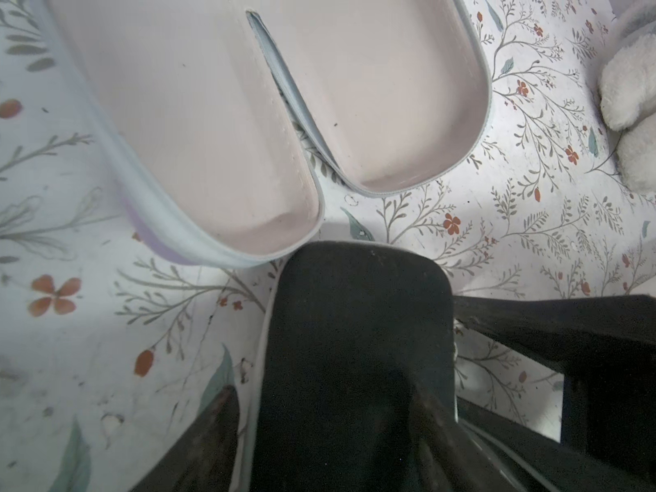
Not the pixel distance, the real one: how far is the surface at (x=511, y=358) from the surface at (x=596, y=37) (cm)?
My estimate is 37.5 centimeters.
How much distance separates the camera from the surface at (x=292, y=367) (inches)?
3.4 inches or so.
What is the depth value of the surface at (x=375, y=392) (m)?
Its depth is about 0.086 meters.
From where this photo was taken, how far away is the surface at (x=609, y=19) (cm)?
It's 33.5 centimeters away.
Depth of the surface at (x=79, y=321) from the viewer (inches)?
Close to 3.5 inches.
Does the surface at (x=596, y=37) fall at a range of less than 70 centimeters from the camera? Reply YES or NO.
YES.
